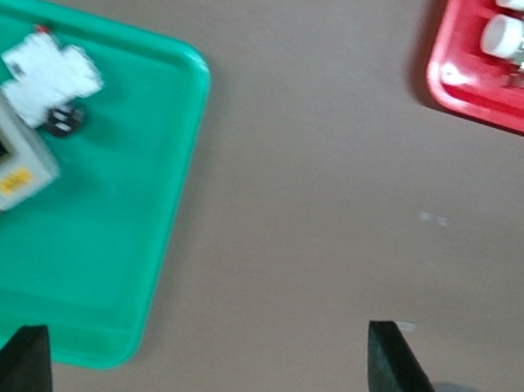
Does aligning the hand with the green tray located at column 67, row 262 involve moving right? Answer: Nope.
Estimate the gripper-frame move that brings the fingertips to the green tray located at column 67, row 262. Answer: Left by 0.169 metres, down by 0.102 metres, forward by 0.364 metres.
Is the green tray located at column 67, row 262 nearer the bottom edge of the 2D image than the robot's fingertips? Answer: Nope.
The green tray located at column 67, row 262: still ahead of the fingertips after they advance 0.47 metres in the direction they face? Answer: Nope.
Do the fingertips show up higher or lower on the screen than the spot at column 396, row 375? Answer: Higher.
